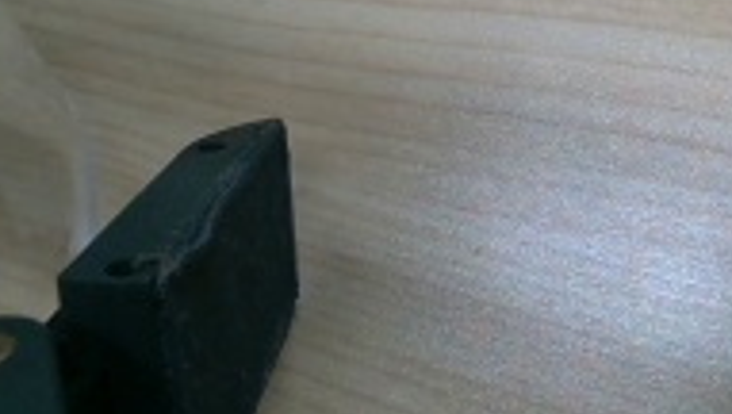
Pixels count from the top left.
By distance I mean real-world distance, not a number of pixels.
The distance separating pixel [465, 59] and pixel [707, 377] is roughly 6 centimeters.
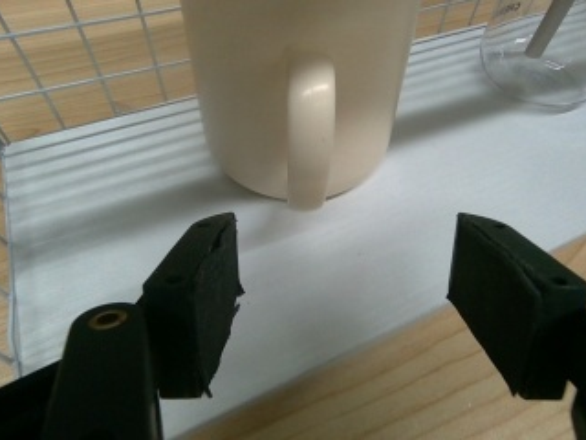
The distance separating pixel [423, 296] and the cream mug @ [299, 90] is roughly 9 centimeters.
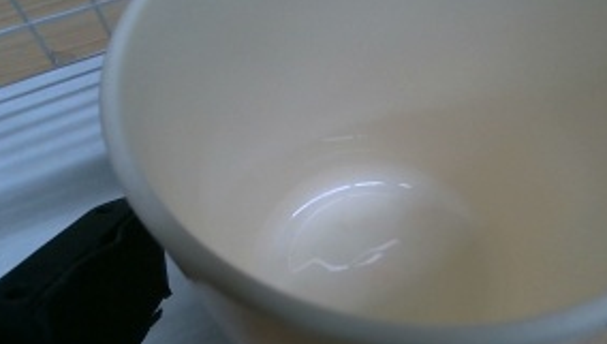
The distance separating pixel [405, 3] and pixel [593, 35] is roughly 4 centimeters.
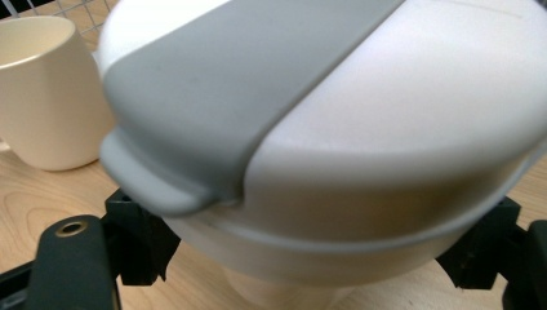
The distance separating pixel [61, 154] and pixel [88, 93] is roughly 5 centimeters.
